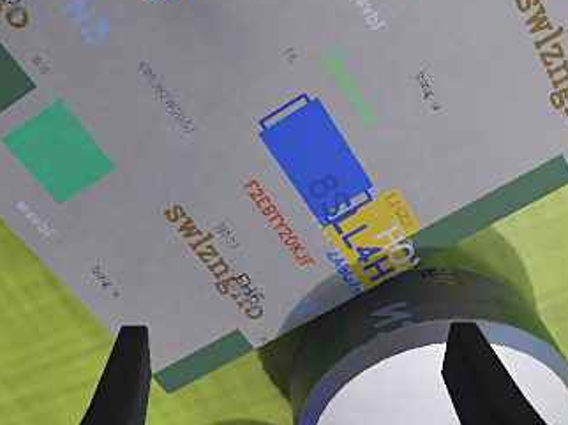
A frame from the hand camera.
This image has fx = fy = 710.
Work out how much farther the point at (281, 268) lies from the camera than the book seen at (260, 74) does.
1: 5 centimetres
2: 3 centimetres
2
What depth would a depth sensor at the camera report for the can seen at (401, 406)?
1: 20 centimetres
2: 9 centimetres
1
How distant is the book seen at (260, 74) from the can seen at (401, 406)?
1: 10 centimetres
2: 18 centimetres
1
Let me know the depth of the point at (37, 16).
1: 36 centimetres
2: 16 centimetres
3: 8 centimetres
2
How far off is the point at (156, 120) from whoever took this picture?
1: 18 centimetres
2: 8 centimetres
3: 2 centimetres
4: 4 centimetres
1
For the log: distance between the point at (11, 25) and the point at (290, 22)?
1: 4 centimetres
2: 7 centimetres
2
How far from the camera would you say the point at (11, 25) is?
1: 32 centimetres
2: 16 centimetres
2
